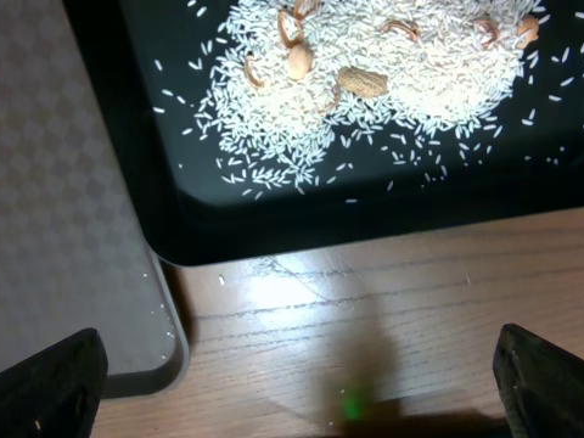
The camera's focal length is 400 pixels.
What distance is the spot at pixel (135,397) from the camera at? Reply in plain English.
The spot at pixel (135,397) has a depth from the camera of 0.306 metres.

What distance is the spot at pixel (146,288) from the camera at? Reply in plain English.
The spot at pixel (146,288) has a depth from the camera of 0.282 metres.

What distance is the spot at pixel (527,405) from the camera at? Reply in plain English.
The spot at pixel (527,405) has a depth from the camera of 0.083 metres.

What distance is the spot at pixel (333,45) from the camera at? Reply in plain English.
The spot at pixel (333,45) has a depth from the camera of 0.215 metres.

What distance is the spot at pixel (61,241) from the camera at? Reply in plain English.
The spot at pixel (61,241) has a depth from the camera of 0.274 metres.

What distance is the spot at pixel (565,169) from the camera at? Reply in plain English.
The spot at pixel (565,169) has a depth from the camera of 0.231 metres.

